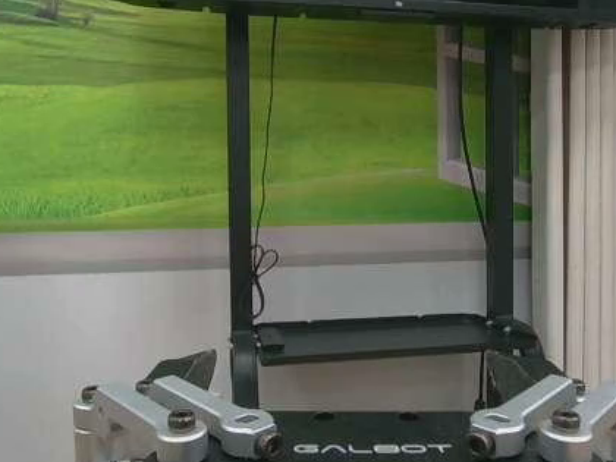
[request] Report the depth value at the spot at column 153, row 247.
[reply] 116.5 centimeters.
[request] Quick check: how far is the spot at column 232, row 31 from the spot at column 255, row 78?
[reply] 15.5 centimeters.
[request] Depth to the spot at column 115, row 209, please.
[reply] 115.3 centimeters.
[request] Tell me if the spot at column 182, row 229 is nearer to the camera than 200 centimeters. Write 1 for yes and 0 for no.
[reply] 1
